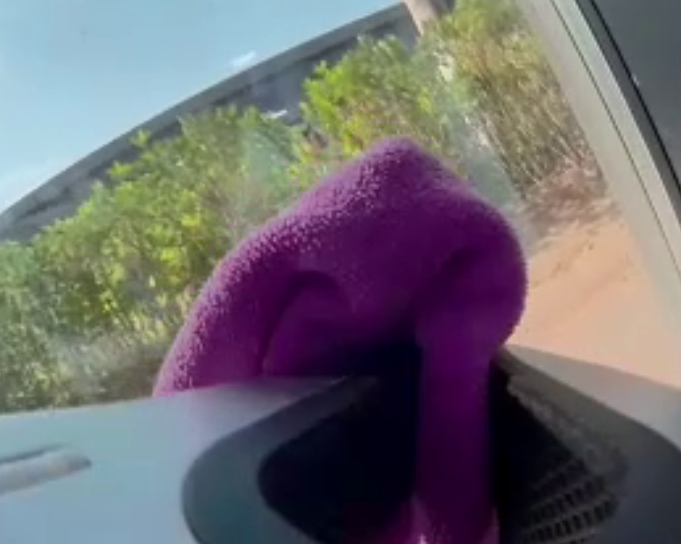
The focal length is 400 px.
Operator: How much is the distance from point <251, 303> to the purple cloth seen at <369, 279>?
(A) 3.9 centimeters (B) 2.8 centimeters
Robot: B
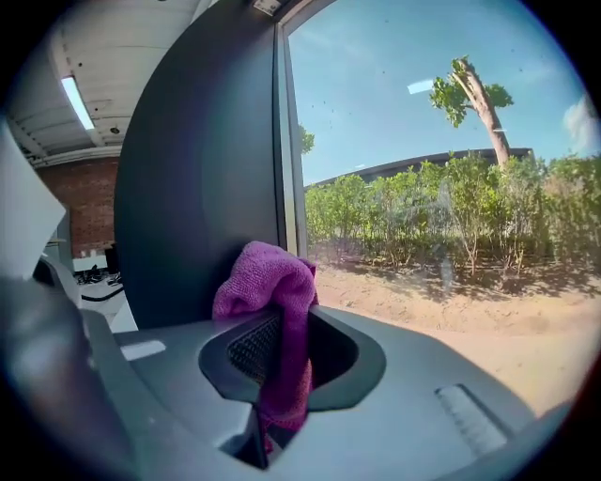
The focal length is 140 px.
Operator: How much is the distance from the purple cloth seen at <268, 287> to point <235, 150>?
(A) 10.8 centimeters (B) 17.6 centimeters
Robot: A
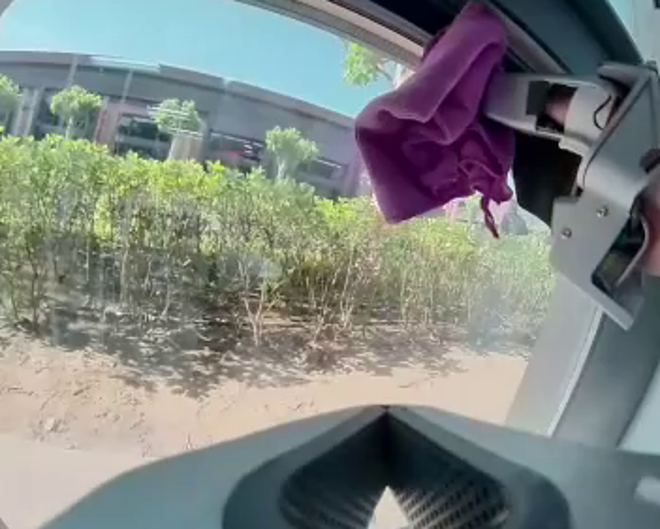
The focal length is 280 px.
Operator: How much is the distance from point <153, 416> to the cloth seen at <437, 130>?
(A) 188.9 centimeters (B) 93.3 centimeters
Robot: B
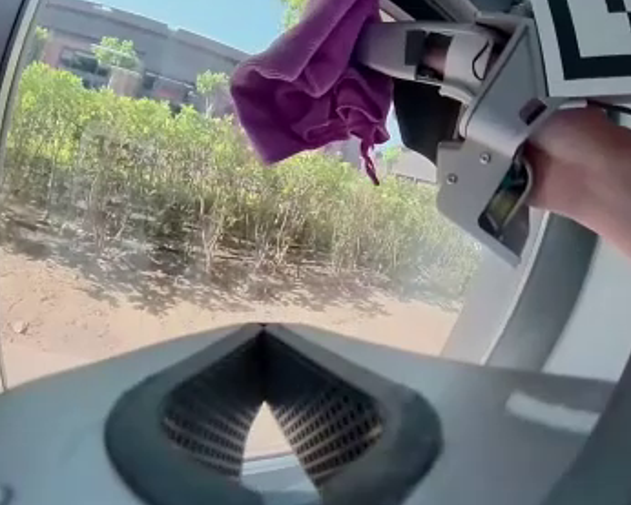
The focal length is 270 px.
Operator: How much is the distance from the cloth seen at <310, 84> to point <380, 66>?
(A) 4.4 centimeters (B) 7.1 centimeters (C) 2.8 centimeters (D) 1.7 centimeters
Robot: A
